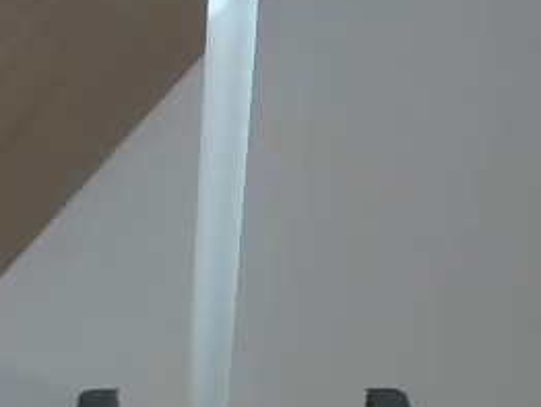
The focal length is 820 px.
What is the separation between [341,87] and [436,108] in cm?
9.3

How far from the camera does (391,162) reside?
79.1cm

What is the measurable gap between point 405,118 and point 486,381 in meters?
0.258

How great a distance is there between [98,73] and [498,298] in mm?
406

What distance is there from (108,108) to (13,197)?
0.117 metres

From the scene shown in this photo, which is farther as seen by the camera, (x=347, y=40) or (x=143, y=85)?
(x=347, y=40)

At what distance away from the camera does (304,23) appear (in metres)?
0.833

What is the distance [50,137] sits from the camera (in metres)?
0.652

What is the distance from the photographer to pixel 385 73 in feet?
2.674

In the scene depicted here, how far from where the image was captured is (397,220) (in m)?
0.776

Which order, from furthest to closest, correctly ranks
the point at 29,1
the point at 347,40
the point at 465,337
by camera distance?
the point at 347,40 → the point at 465,337 → the point at 29,1

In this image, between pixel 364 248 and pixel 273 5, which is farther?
pixel 273 5

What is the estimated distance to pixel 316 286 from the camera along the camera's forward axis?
763 mm

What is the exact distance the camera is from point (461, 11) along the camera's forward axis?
82.8 centimetres

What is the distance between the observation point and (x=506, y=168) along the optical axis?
30.79 inches

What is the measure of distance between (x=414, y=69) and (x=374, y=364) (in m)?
0.290

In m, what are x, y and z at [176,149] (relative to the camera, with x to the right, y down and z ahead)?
(-0.093, -0.052, 0.803)

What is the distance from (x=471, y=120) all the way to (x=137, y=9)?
1.131 feet

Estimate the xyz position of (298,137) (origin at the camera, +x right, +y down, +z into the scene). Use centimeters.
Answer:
(2.6, -6.3, 80.2)

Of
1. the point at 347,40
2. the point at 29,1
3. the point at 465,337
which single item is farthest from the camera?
the point at 347,40

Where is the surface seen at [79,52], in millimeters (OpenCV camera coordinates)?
(-141, -110, 596)

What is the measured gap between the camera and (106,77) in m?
0.668
